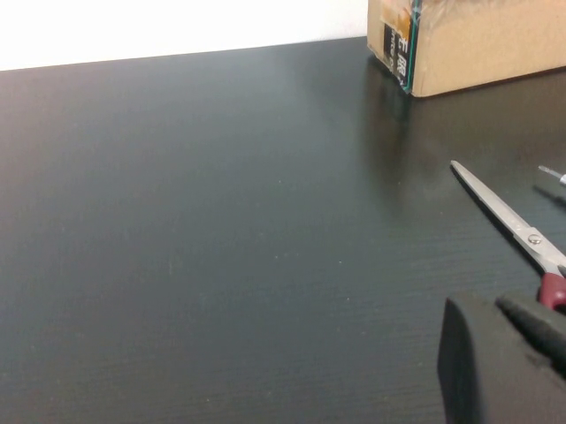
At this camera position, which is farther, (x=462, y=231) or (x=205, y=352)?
(x=462, y=231)

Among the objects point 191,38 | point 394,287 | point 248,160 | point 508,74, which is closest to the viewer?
point 394,287

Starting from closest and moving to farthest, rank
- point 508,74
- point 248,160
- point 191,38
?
point 248,160 → point 508,74 → point 191,38

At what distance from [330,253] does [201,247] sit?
8.1 cm

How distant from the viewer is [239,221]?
14.01 inches

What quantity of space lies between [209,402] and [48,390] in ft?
0.268

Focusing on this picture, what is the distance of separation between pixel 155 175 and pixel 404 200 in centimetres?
18.3

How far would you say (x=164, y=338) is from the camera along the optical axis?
28.7 cm

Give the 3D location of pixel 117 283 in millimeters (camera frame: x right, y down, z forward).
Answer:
(-97, 35, 320)

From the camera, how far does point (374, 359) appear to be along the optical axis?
0.882ft

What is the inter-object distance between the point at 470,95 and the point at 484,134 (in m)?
0.064

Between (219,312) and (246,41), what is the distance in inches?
14.42

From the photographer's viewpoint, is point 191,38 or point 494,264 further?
point 191,38

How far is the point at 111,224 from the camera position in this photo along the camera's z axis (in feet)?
1.186

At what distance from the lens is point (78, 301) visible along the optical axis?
12.24 inches

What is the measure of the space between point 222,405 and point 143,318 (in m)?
0.072

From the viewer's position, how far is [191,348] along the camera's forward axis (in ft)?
0.922

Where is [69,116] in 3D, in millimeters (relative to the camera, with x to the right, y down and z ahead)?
(-187, -96, 481)

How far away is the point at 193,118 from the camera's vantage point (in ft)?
1.526

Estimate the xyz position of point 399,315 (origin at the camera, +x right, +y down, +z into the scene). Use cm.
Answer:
(6.4, 4.9, 28.9)

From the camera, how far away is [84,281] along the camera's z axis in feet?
1.059

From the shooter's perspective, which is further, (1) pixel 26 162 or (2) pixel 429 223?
(1) pixel 26 162

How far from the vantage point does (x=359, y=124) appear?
0.441m
